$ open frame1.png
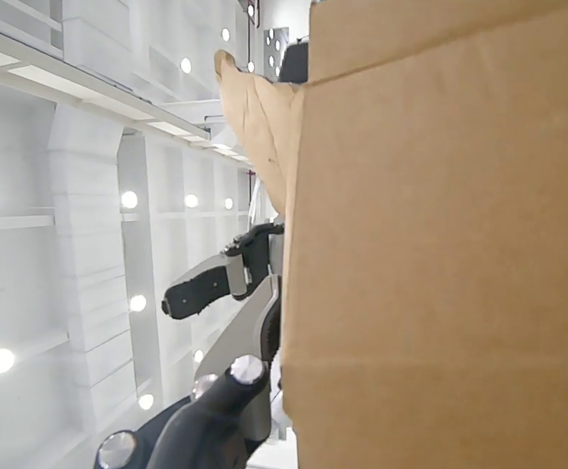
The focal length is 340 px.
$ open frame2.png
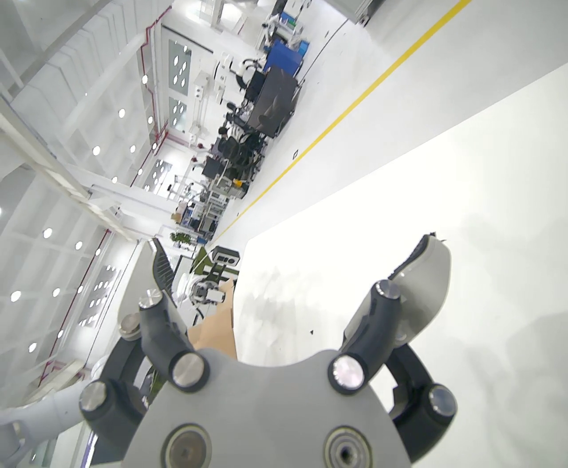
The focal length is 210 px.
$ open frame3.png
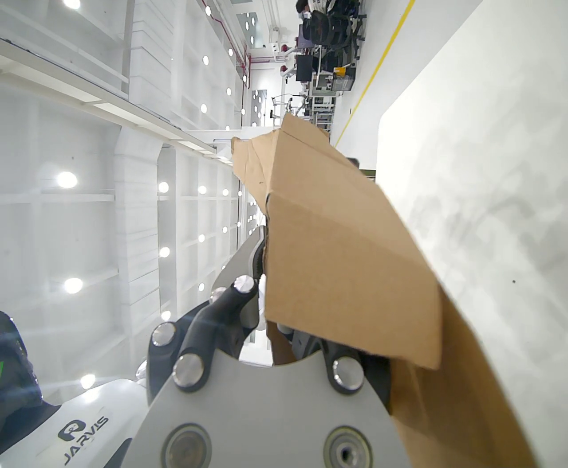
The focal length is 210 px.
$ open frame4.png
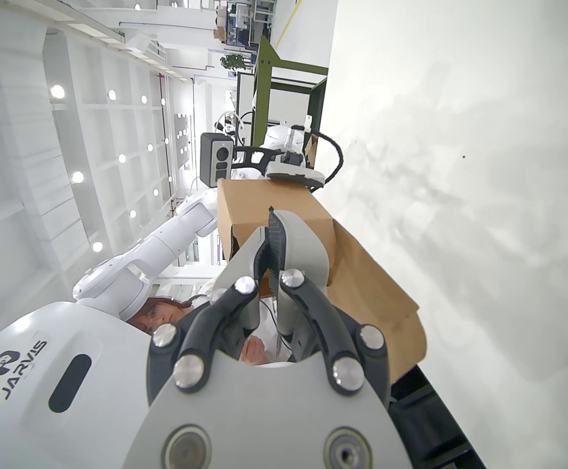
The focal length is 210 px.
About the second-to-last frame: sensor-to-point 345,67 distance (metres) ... 3.06
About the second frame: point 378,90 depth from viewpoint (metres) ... 1.60
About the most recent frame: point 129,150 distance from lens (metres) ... 5.31
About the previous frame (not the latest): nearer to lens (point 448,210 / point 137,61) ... point 448,210
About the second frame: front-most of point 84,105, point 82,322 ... point 84,105
